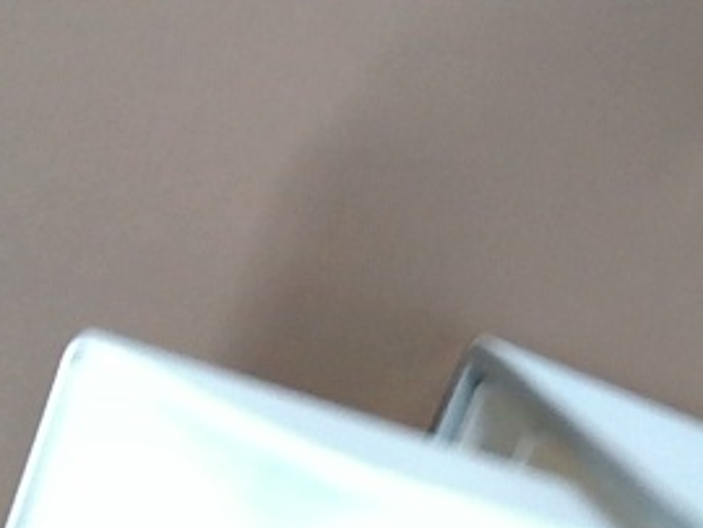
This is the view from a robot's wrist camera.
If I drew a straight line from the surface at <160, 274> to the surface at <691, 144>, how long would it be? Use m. 0.237 m
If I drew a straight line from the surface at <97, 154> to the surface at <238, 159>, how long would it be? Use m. 0.055 m
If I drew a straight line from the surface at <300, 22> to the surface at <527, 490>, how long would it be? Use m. 0.221 m
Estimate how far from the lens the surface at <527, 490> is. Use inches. 10.7 in
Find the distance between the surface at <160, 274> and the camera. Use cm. 42.1 cm
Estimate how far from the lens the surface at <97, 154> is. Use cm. 41.0 cm
